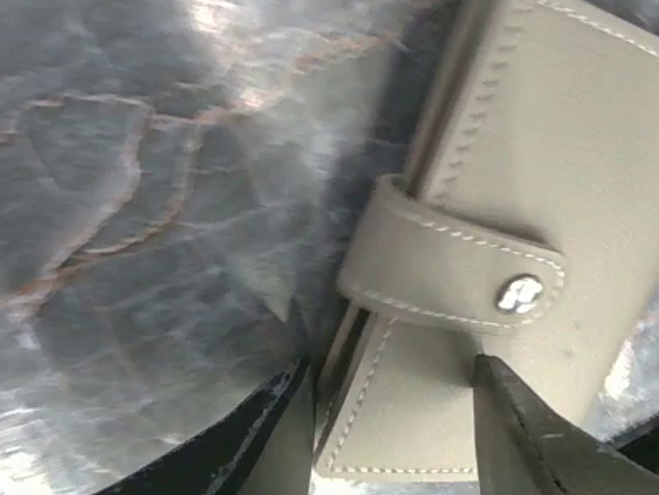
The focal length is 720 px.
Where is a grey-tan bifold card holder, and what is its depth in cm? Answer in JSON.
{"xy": [519, 237], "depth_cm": 13.8}
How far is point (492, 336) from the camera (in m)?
0.148
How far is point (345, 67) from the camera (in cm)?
12.3
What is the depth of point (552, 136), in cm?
13.1
